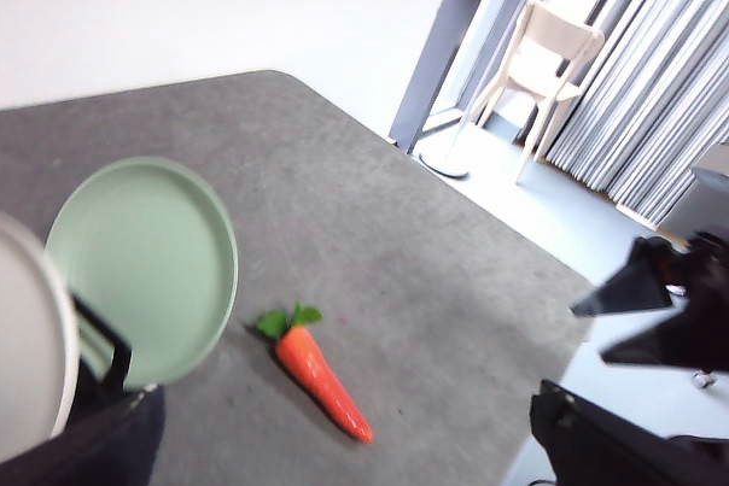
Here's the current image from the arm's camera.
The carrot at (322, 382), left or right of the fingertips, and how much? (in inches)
1.1 inches to the left

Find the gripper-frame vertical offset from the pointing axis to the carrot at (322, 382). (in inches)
8.2 inches down

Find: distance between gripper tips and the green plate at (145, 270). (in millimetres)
435 millimetres

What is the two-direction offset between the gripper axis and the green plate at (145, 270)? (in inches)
7.7 inches to the left; 3.6 inches down

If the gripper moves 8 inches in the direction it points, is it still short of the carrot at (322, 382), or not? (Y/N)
Y

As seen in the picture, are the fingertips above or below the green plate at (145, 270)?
below

